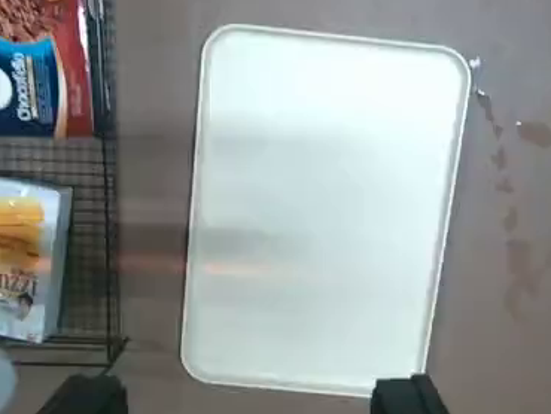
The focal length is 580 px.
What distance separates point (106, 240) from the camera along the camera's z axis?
24.03 inches

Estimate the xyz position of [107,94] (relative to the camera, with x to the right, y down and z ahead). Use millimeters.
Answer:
(-166, -112, 575)

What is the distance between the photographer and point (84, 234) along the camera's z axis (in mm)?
610

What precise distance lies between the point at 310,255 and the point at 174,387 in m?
0.215

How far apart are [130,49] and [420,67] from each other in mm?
288

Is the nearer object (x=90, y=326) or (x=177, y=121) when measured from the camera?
(x=177, y=121)

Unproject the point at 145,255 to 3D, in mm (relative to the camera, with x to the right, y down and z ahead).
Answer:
(-138, 51, 615)

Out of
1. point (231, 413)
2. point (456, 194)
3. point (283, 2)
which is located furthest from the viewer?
point (231, 413)

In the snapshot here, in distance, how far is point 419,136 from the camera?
0.584 metres

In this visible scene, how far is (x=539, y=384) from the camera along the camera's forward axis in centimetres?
64.1

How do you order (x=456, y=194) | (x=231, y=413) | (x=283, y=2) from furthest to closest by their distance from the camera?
(x=231, y=413), (x=456, y=194), (x=283, y=2)

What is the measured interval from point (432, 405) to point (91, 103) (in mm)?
470

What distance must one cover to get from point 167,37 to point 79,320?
1.036 ft

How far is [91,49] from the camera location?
516 mm

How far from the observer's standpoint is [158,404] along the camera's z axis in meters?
0.649

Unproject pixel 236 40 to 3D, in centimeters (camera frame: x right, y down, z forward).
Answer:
(-3.9, -16.3, 56.8)

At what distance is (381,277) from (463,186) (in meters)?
0.128

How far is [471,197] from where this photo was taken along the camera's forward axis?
23.55 inches

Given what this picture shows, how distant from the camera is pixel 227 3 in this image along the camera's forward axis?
0.562 m

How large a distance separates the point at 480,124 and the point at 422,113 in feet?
0.202

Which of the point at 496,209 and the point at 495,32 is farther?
the point at 496,209

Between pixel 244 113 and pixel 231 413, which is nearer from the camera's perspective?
pixel 244 113

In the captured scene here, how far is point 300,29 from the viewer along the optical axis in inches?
22.28
